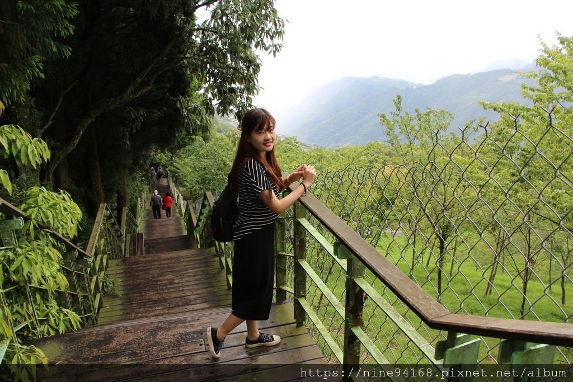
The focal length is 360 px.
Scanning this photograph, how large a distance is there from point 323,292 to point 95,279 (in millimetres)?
3638

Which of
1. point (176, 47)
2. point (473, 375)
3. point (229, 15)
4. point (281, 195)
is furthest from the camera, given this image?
point (176, 47)

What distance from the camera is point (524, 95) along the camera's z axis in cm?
1019

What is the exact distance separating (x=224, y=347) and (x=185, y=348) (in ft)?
0.92

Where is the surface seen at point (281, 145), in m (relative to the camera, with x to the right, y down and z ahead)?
(-0.17, -1.66, 13.16)

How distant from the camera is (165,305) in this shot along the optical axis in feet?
16.2

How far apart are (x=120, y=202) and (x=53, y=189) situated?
247 inches

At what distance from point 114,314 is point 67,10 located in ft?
13.1

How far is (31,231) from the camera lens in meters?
2.63

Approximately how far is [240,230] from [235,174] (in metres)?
0.34

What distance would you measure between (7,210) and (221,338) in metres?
1.71

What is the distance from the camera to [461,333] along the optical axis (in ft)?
3.62

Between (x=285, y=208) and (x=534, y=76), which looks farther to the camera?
(x=534, y=76)

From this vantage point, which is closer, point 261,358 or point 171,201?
point 261,358

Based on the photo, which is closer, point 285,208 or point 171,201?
point 285,208

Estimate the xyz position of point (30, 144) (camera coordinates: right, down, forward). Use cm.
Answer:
(-175, -32, 246)

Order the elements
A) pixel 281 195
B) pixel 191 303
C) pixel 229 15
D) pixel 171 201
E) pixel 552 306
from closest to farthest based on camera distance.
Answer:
pixel 281 195 → pixel 191 303 → pixel 229 15 → pixel 552 306 → pixel 171 201

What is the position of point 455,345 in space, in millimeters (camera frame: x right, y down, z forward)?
(529, 484, 1126)

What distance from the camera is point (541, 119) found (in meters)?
7.54

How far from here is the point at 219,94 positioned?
7480 mm

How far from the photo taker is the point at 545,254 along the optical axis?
761 centimetres

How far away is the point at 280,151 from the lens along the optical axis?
13.0 metres

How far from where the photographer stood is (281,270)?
9.70ft
